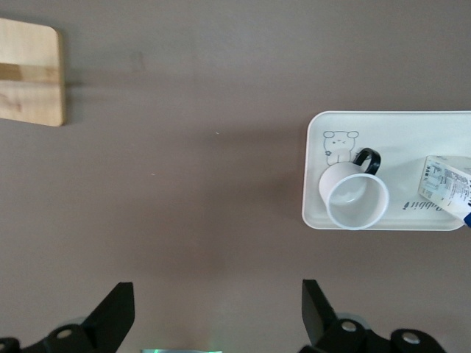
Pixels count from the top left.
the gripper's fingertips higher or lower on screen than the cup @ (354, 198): Lower.
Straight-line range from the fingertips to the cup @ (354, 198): 16.8 in.
